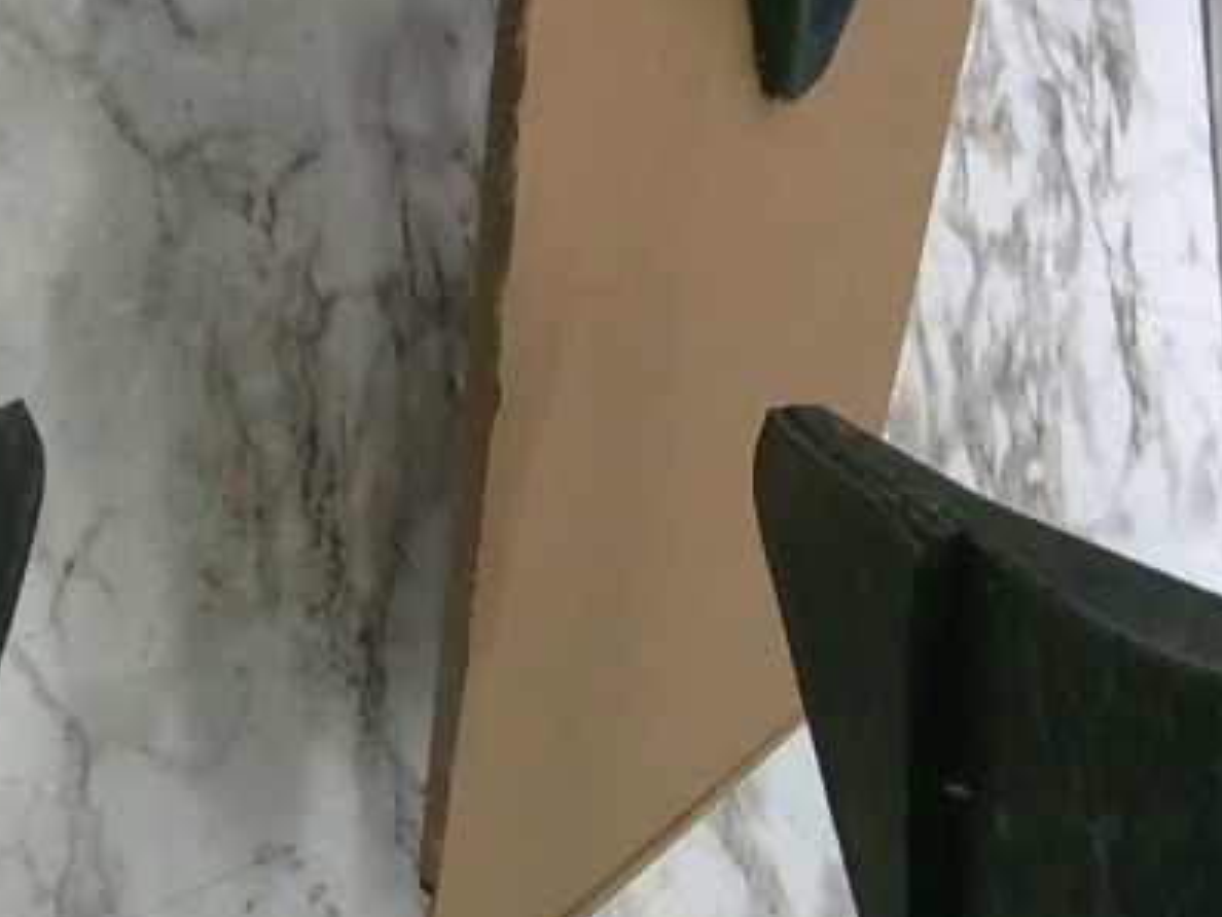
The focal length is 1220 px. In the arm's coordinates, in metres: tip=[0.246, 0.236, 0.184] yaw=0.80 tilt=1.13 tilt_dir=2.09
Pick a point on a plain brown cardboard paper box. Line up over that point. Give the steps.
Plain brown cardboard paper box: pixel (702, 248)
Spot straight below the gripper: (59, 462)
Offset right in the image ≈ 0.075 m
Offset up in the image ≈ 0.034 m
Image right, in the arm's axes = (cos(yaw), sin(yaw)) = (cos(0.80), sin(0.80)) = (0.697, 0.717)
Image up, in the arm's axes = (-sin(yaw), cos(yaw)) = (-0.717, 0.697)
Move = offset right * image right + offset up * image up = 0.075 * (0.697, 0.717) + 0.034 * (-0.717, 0.697) = (0.028, 0.077) m
Goal = tip + move = (0.246, 0.236) + (0.028, 0.077) = (0.274, 0.313) m
Distance to move = sqrt(0.028^2 + 0.077^2) = 0.082 m
Lined up already (within 0.02 m)? 0.082 >= 0.02, so no
